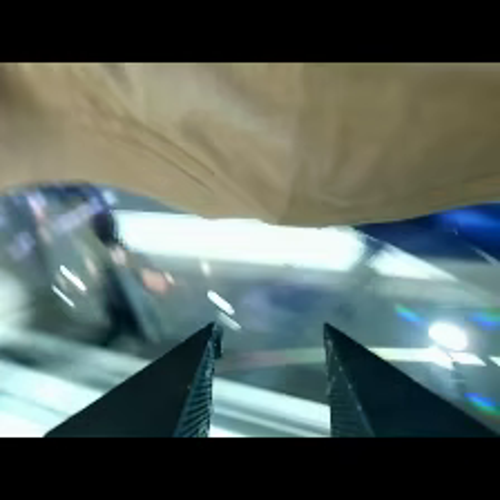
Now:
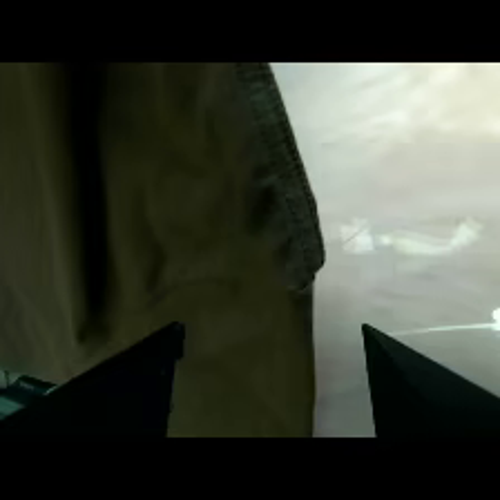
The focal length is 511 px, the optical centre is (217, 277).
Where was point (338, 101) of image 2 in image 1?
out of view
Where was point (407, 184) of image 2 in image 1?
out of view
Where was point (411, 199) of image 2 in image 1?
out of view
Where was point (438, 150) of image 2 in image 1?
out of view
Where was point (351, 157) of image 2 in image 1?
out of view
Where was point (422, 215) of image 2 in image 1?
out of view
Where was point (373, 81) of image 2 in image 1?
out of view
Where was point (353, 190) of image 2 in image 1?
out of view
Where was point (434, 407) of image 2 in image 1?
on the gripper
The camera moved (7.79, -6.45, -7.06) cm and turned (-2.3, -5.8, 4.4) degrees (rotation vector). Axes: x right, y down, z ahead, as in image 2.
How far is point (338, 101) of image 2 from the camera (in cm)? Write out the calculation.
Same point in image 1: out of view, so can't triangulate
Depth ≈ 20.4 cm
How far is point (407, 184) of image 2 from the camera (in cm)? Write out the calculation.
Same point in image 1: out of view, so can't triangulate
Depth ≈ 20.3 cm
